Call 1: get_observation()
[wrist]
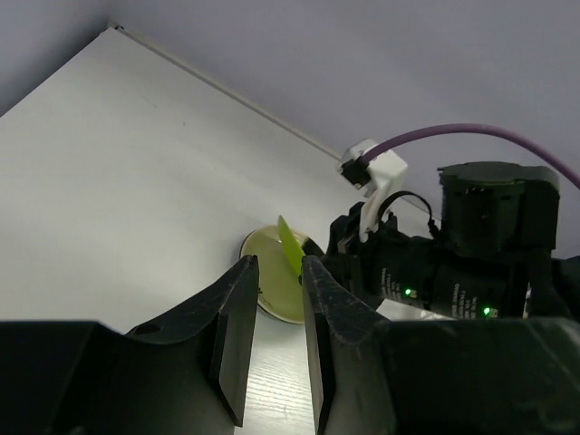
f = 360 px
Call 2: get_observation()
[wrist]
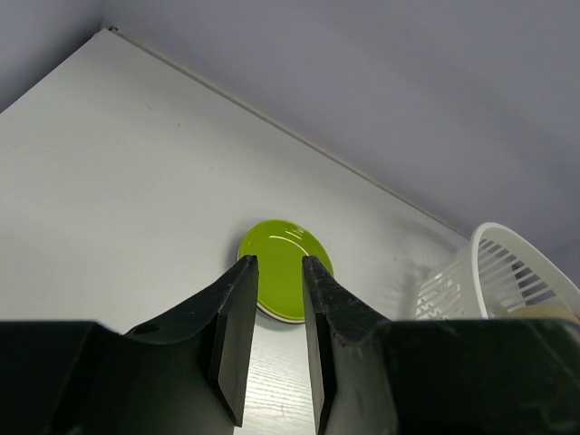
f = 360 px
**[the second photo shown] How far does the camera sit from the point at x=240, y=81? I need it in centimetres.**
67.8

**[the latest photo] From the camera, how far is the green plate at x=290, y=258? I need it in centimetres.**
52.6

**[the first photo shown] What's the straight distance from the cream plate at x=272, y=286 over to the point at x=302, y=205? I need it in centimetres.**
19.3

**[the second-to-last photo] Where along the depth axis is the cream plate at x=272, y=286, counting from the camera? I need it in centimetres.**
46.5

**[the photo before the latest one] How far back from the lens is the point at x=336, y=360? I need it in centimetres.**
4.6

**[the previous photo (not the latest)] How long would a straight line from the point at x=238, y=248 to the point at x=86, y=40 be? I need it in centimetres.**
43.1

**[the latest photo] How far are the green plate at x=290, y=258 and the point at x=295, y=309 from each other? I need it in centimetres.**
8.0

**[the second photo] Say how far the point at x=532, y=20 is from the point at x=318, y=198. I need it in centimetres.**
44.6

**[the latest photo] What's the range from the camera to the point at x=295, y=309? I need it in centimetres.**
47.9

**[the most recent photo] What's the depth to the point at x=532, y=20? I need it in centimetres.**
56.1

